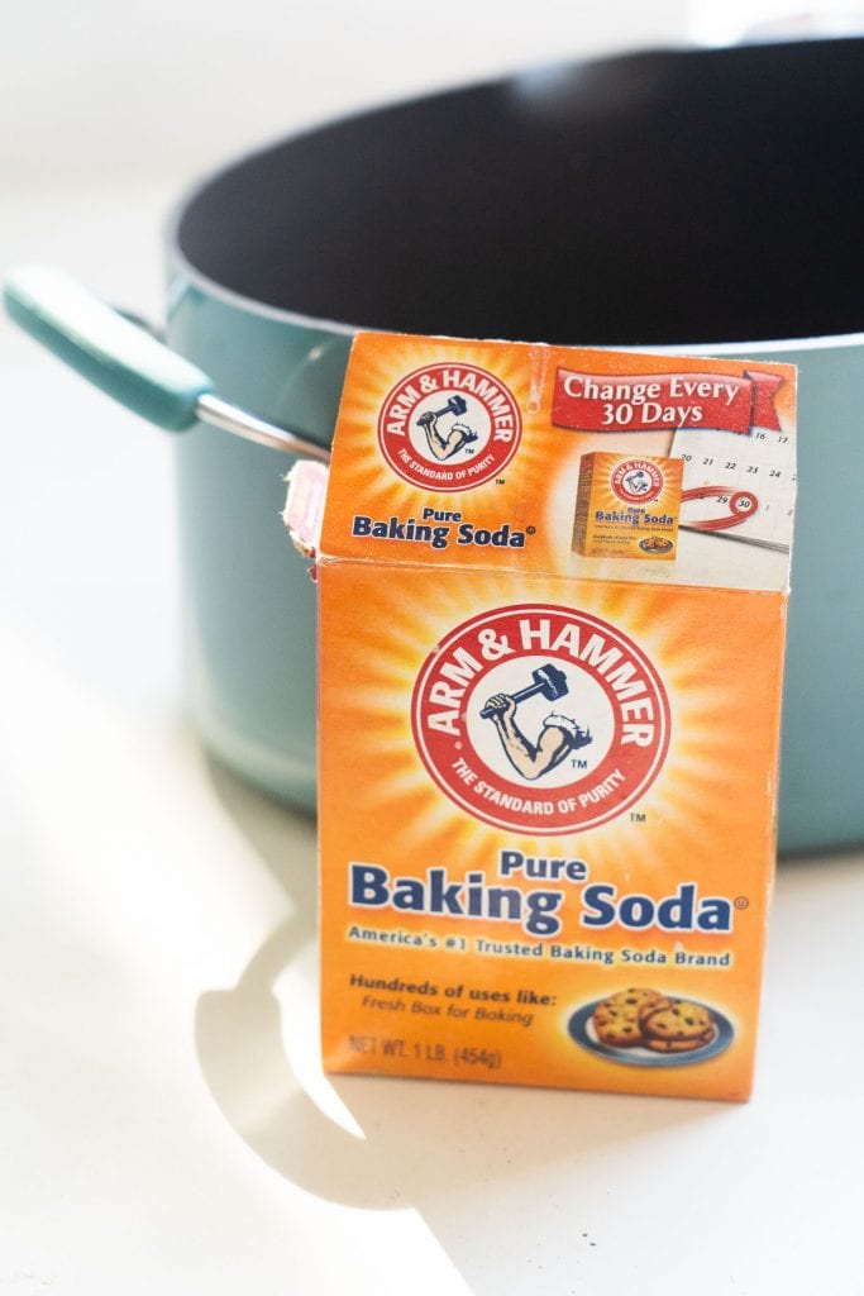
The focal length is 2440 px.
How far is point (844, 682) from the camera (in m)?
0.485
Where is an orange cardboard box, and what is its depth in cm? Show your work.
Location: (547, 718)
Endpoints: (547, 349), (547, 1081)
Size in pixels = 1081 - 349 = 732 px
Physical size ≈ 12.8 cm
Distance = focal length * physical size / size in pixels = 2440 * 12.8 / 732 = 42.7 cm
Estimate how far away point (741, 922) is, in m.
0.437
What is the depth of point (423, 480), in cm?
42.0
